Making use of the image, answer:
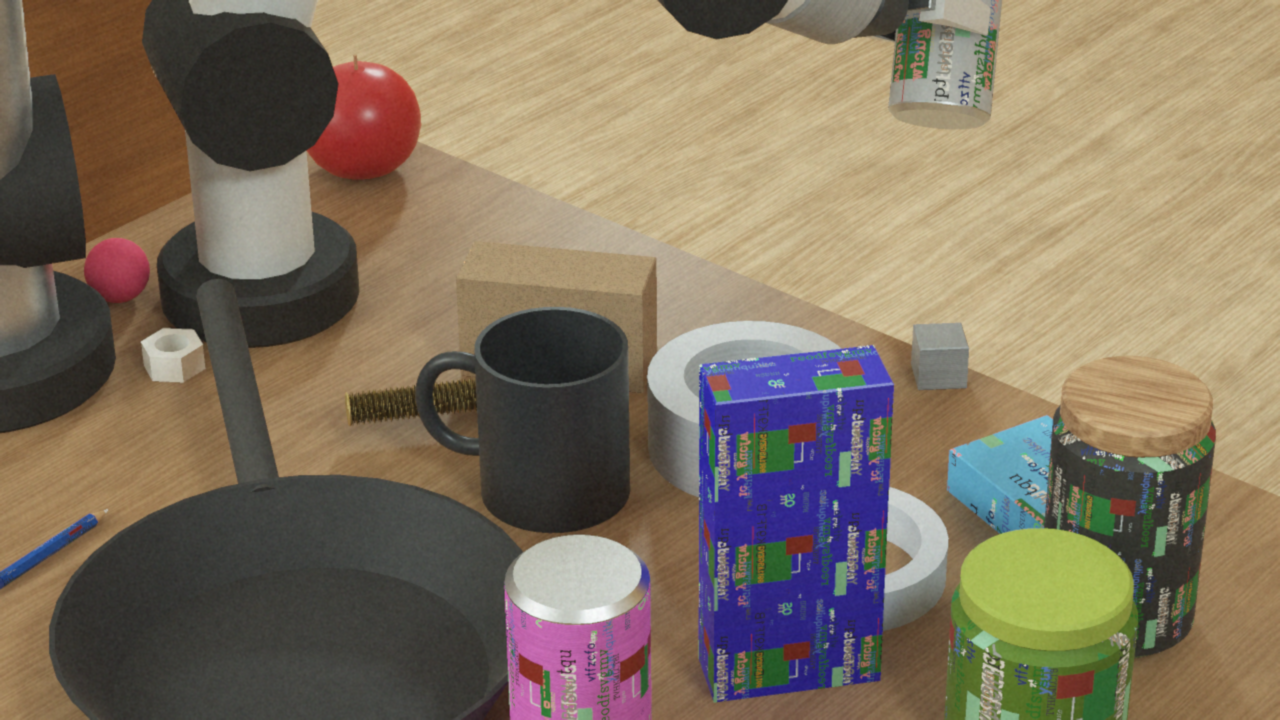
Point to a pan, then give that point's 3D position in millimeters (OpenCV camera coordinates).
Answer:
(286, 590), at (-184, 120, 1447)

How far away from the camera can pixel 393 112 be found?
70.90 inches

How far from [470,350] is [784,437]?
0.37m

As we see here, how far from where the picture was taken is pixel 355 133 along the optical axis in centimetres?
179.3

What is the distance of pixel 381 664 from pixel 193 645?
98 mm

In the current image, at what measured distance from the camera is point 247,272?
165.8 centimetres

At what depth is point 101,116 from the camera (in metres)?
2.00

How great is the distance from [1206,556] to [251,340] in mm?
573

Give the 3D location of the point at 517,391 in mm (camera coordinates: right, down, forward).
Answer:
(-64, 16, 1451)

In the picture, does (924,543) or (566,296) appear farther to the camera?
(566,296)

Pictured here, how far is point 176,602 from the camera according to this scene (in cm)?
143.5

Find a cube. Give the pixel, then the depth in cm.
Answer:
[940,356], 160.1 cm

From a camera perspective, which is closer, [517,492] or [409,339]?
[517,492]

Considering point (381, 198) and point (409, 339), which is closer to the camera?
point (409, 339)

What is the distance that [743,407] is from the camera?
1.28 metres

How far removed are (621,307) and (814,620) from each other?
0.964ft

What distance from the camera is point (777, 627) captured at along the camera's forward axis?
135.3cm

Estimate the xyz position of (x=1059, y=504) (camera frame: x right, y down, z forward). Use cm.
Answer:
(20.7, 7.1, 136.9)

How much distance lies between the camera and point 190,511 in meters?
1.45
